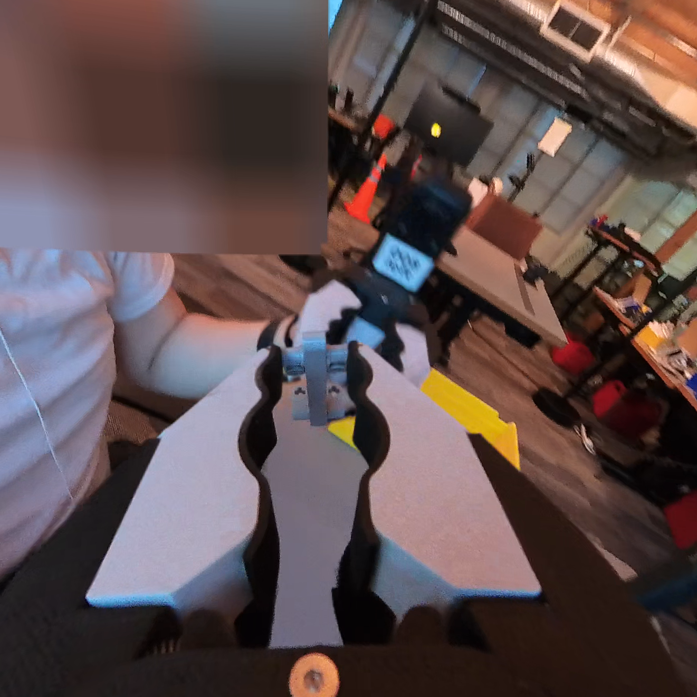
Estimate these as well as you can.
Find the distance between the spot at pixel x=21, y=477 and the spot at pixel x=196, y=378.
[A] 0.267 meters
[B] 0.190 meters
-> B
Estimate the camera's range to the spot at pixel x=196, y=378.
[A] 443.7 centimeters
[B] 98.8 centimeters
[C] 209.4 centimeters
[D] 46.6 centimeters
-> D
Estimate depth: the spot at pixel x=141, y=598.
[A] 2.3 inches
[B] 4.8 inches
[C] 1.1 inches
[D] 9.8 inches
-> A
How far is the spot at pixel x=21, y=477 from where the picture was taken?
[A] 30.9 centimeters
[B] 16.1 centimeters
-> A
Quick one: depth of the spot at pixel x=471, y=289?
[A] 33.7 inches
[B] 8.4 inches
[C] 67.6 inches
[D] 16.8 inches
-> C
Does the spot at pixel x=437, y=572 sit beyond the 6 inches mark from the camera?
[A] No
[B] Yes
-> A
